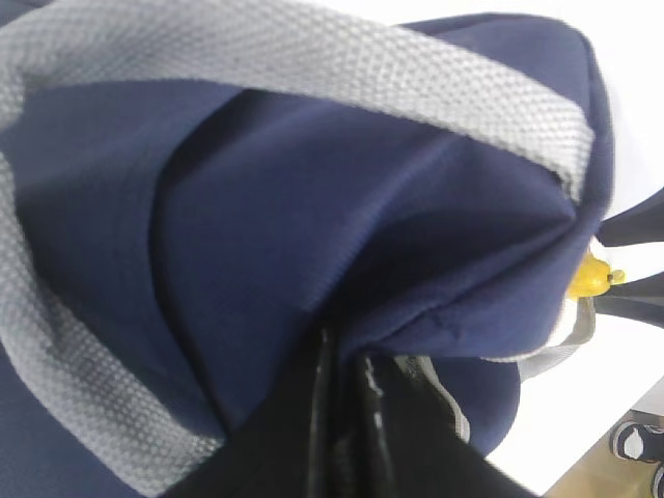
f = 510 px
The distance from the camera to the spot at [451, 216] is 110mm.
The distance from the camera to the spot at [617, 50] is 453mm.
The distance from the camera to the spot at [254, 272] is 101mm.
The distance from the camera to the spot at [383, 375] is 94mm.
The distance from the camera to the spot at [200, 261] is 102mm.
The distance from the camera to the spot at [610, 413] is 452mm.
